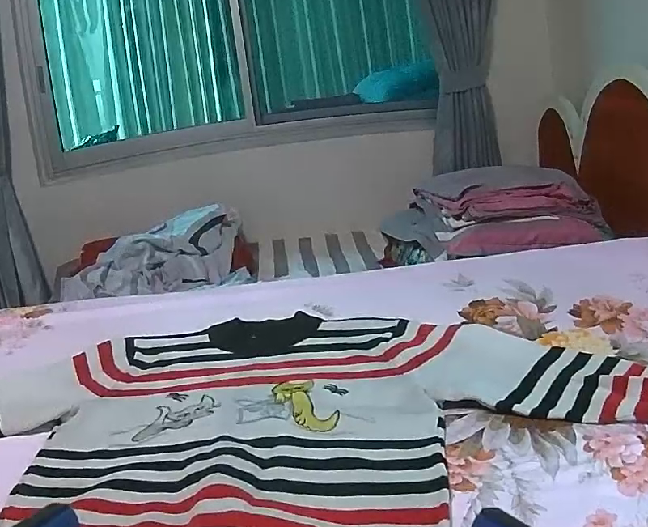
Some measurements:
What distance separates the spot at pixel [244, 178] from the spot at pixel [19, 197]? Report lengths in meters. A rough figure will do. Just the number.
0.9

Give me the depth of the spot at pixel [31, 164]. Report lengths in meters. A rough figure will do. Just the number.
2.2

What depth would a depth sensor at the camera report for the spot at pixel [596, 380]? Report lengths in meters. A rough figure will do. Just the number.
0.6

